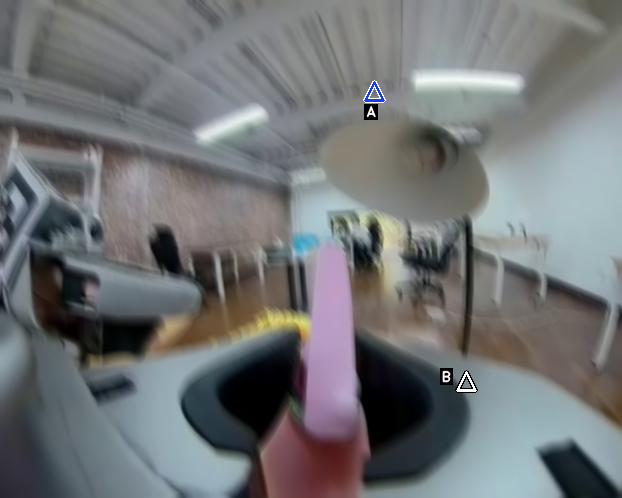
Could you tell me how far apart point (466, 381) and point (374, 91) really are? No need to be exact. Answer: 526 centimeters.
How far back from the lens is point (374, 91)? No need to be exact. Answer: 357 centimeters.
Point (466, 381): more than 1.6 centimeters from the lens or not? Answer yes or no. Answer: Yes.
